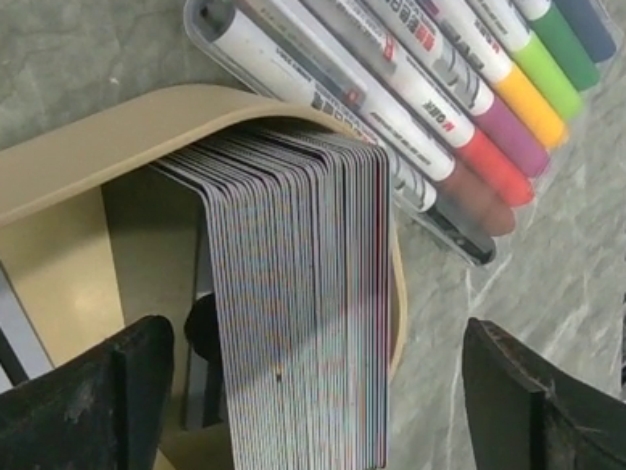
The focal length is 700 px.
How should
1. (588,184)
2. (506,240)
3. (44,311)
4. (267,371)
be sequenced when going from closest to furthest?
(267,371), (44,311), (506,240), (588,184)

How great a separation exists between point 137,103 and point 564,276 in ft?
0.72

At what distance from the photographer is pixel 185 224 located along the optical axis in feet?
0.45

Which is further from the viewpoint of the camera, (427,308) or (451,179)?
(427,308)

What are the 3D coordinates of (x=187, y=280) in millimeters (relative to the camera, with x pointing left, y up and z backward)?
(25, -9, -143)

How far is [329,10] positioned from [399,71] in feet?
0.10

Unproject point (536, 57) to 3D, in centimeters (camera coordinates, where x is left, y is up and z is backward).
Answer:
(-7.5, 6.0, -23.2)

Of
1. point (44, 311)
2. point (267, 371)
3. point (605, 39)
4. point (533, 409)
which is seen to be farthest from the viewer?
point (605, 39)

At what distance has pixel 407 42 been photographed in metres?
0.20

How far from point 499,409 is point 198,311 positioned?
0.06 m

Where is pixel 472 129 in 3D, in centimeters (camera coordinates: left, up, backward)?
(-5.2, 3.4, -22.4)

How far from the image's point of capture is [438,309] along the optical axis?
0.878 ft

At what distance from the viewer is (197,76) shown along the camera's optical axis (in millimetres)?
180

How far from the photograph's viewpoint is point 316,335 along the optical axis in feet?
0.49

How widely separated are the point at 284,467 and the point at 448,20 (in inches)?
5.31

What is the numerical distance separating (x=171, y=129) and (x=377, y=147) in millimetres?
42

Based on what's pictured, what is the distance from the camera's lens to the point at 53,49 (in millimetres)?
158

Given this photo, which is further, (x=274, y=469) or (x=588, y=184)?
(x=588, y=184)

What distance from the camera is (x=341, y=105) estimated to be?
7.62 inches

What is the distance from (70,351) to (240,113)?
84 millimetres

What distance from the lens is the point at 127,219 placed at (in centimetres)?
16.3

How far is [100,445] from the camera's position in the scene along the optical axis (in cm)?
10.8
